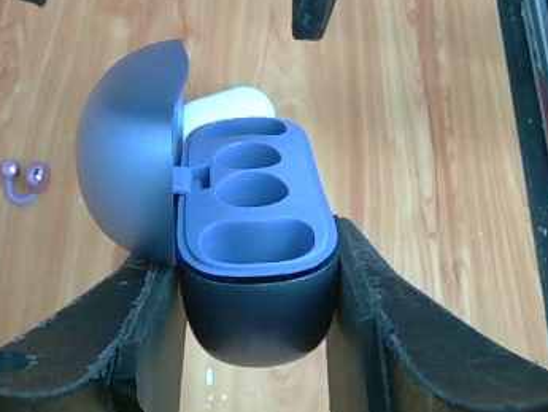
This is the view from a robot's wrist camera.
The point at x=251, y=97 lies at roughly 436 millimetres from the camera.
A string stretched from the point at x=251, y=97 to the point at x=510, y=45 would measure 238 millimetres.
The distance separating the point at x=450, y=53 and the point at x=409, y=317 is roughly 465 millimetres.
The point at x=509, y=132 and the point at x=281, y=151 sit about 410 millimetres from each other.
The distance between the lens and the point at x=320, y=113 is 475 millimetres.
